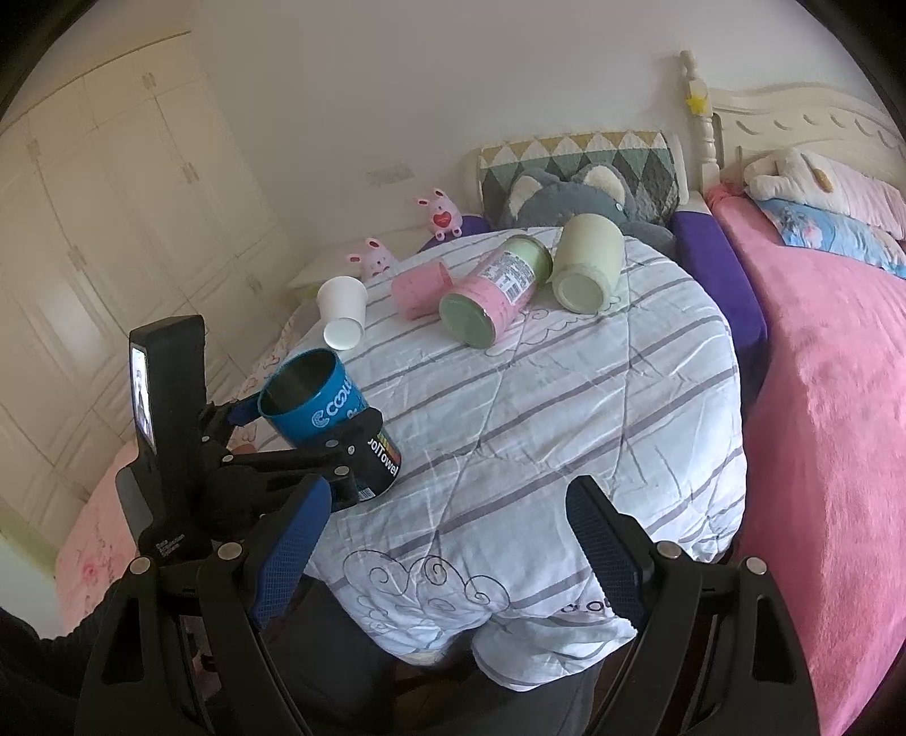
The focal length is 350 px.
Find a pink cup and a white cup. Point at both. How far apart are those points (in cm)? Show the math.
Pink cup: at (419, 287), depth ≈ 39.4 cm
White cup: at (341, 295), depth ≈ 42.8 cm
Gap in the image plane ≈ 10.5 cm
Depth gap = 42.8 − 39.4 = 3.4 cm
Total distance = √(gap in the image plane² + depth gap²) = √(10.5² + 3.4²) = 11.0 cm
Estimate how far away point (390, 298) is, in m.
0.497
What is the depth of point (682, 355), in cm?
25.0
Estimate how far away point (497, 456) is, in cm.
24.9
